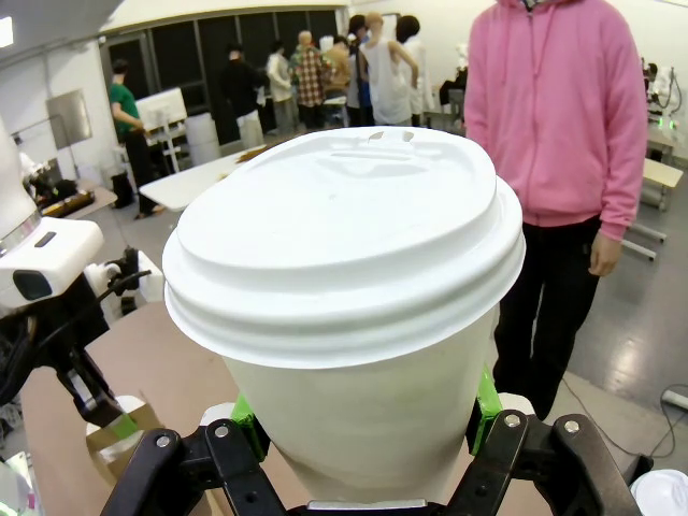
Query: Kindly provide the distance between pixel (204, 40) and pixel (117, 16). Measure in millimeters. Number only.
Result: 1533
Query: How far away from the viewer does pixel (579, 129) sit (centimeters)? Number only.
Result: 66.4
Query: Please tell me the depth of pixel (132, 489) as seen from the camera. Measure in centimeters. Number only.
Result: 7.0
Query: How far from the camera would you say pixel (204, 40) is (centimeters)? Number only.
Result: 528.2
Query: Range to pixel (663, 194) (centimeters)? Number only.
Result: 291.6
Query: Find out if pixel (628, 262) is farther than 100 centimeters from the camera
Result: Yes
